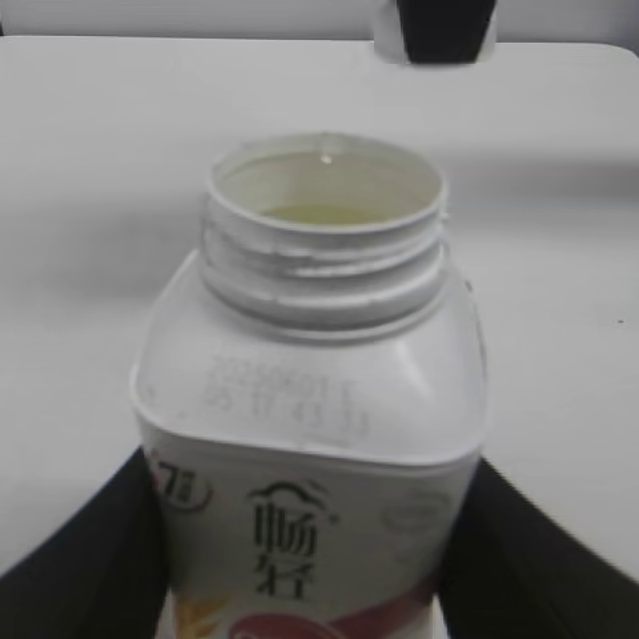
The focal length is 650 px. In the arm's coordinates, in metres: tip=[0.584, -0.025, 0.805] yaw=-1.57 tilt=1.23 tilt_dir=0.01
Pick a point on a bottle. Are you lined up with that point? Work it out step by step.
Bottle: pixel (309, 441)
Spot straight below the gripper: (312, 637)
Offset right in the picture ~ 0.002 m
Offset up in the picture ~ -0.015 m, after correcting for the viewing angle (in raw pixels, the point is above the landing spot)
Picture right, in the arm's axes = (cos(yaw), sin(yaw)) = (cos(-1.57), sin(-1.57)) = (0.001, -1.000)
Picture up, in the arm's axes = (-sin(yaw), cos(yaw)) = (1.000, 0.001)
Move = offset right * picture right + offset up * picture up = 0.002 * (0.001, -1.000) + (-0.015) * (1.000, 0.001) = (-0.015, -0.002) m
New position = tip + move = (0.584, -0.025) + (-0.015, -0.002) = (0.569, -0.027) m
Length of the move = sqrt((-0.015)**2 + (-0.002)**2) = 0.015 m
Lined up (within 0.02 m)? 0.015 < 0.02, so yes
